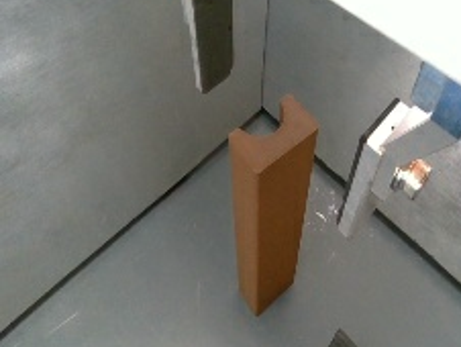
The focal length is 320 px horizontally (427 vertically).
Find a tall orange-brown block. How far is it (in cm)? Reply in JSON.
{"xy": [270, 207], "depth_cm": 20.0}
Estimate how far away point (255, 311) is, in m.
0.285
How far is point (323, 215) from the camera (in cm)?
34.4
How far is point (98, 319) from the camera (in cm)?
29.0
